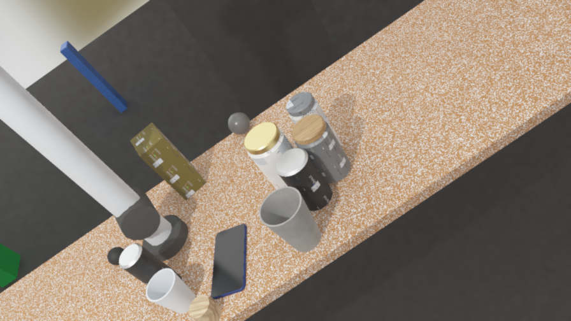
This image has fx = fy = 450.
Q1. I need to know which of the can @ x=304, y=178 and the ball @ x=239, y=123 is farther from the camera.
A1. The ball, it's more distant.

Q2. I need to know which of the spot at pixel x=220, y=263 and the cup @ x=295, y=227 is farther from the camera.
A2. The spot at pixel x=220, y=263, it's more distant.

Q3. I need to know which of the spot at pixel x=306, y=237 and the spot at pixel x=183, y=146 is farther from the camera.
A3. The spot at pixel x=183, y=146, it's more distant.

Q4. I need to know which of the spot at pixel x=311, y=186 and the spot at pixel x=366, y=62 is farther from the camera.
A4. The spot at pixel x=366, y=62, it's more distant.

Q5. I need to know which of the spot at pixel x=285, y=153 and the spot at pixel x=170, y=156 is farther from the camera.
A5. The spot at pixel x=170, y=156, it's more distant.

